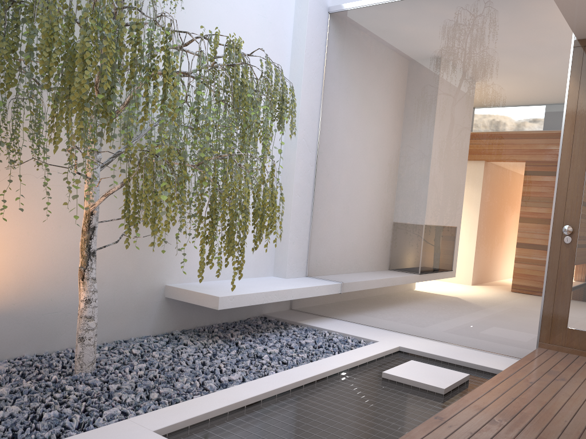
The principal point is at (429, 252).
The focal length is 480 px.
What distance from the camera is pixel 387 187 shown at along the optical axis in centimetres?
467

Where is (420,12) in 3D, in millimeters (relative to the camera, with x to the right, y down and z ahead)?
(-118, -2227, 4475)

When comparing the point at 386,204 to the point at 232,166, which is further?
the point at 386,204

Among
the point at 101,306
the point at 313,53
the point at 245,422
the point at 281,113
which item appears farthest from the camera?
the point at 313,53

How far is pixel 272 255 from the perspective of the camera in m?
4.99

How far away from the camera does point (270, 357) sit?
3.60 meters

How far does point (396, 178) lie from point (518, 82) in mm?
1396

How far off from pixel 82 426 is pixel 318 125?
354cm

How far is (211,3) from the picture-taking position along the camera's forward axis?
4.07 meters

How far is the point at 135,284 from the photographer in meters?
3.80

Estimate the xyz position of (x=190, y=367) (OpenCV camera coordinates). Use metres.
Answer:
(-1.61, 0.79, 3.28)

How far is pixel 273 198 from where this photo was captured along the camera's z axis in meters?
2.91

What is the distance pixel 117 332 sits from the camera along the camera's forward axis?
372 centimetres

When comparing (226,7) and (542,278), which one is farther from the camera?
(226,7)

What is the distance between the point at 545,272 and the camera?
391cm

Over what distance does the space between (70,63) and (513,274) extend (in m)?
3.18

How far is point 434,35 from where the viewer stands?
4.40 m

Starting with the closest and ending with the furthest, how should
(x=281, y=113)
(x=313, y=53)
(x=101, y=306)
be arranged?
(x=281, y=113) → (x=101, y=306) → (x=313, y=53)

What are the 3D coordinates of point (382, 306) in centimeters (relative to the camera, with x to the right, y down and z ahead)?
(-44, 53, 470)

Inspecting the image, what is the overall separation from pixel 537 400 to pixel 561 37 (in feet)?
9.26

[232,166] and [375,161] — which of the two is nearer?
[232,166]

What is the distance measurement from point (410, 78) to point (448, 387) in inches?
113

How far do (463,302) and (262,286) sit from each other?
5.92 feet
